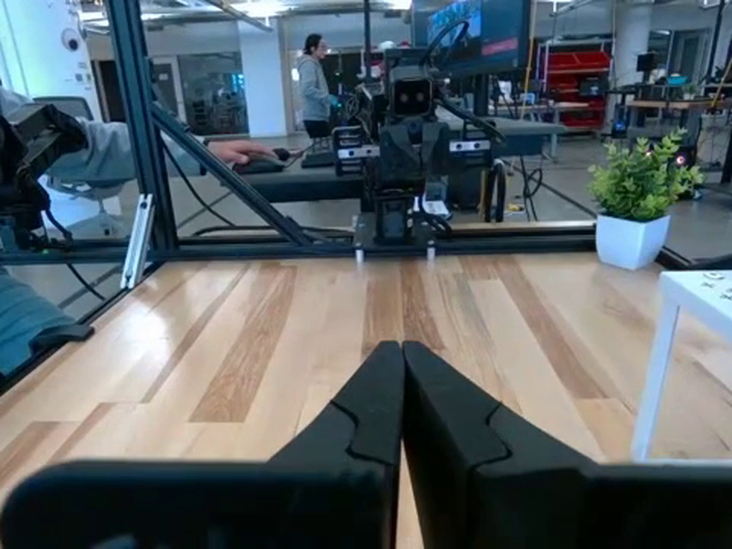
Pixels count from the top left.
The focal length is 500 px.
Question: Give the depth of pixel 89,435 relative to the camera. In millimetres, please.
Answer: 375 millimetres

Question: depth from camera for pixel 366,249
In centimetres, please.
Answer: 73.4 centimetres

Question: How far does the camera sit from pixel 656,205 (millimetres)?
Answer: 618 millimetres

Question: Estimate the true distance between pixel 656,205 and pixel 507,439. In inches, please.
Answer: 25.9 inches

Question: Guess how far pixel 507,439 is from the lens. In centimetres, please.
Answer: 6.4 centimetres

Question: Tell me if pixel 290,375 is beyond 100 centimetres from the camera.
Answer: Nope

